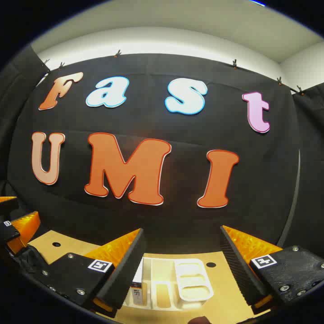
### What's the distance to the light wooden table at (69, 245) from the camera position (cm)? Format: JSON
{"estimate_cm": 54.2}

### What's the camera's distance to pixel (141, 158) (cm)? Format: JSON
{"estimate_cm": 56.0}

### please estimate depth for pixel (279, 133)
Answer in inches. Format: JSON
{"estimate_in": 24.2}

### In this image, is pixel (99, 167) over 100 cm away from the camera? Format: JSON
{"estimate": false}

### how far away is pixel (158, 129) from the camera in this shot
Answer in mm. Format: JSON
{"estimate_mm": 582}

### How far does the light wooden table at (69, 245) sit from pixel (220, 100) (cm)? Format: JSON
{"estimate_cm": 118.3}

